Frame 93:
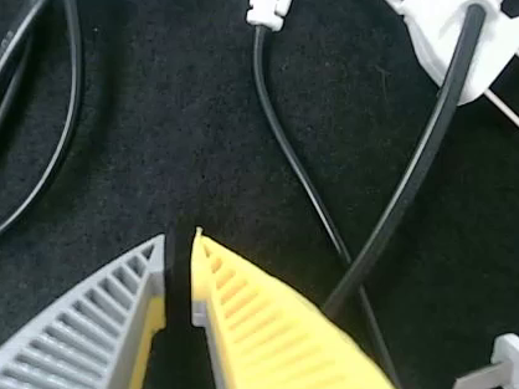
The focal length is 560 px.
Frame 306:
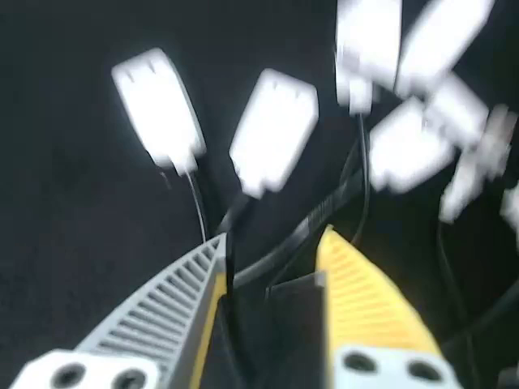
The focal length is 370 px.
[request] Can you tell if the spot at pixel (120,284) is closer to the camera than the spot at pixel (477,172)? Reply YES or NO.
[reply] NO
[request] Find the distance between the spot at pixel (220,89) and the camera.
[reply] 210 mm
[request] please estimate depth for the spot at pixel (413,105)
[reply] 187 mm
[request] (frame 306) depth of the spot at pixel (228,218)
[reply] 208 mm
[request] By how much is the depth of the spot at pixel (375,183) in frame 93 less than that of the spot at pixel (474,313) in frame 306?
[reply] 57 mm
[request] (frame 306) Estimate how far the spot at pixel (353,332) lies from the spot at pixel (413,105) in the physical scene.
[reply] 139 mm
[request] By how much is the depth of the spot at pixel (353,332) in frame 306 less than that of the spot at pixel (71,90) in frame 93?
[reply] 38 mm
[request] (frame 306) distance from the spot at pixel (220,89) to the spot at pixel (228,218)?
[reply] 72 mm
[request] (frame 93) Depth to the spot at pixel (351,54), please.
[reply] 138 mm
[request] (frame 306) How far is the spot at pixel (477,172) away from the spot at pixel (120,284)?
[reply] 199 mm
